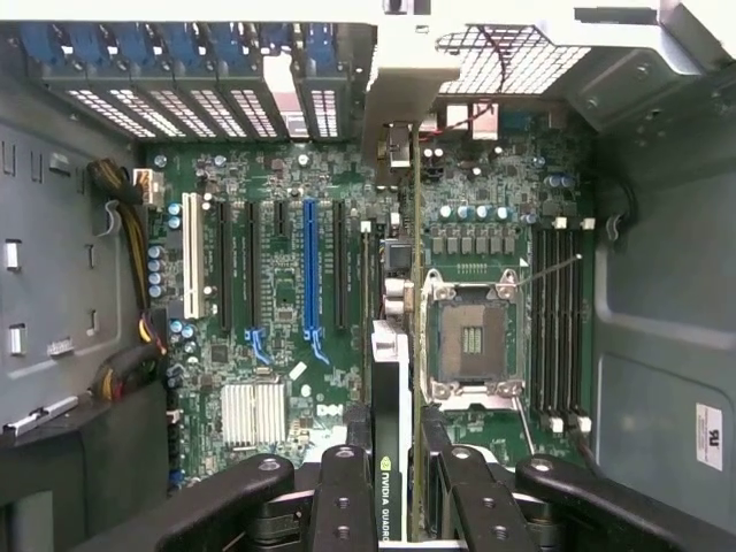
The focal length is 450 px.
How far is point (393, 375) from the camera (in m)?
0.137
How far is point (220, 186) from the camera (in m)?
0.320
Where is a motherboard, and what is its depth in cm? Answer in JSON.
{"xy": [277, 250], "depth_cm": 32.3}
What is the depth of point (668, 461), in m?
0.258
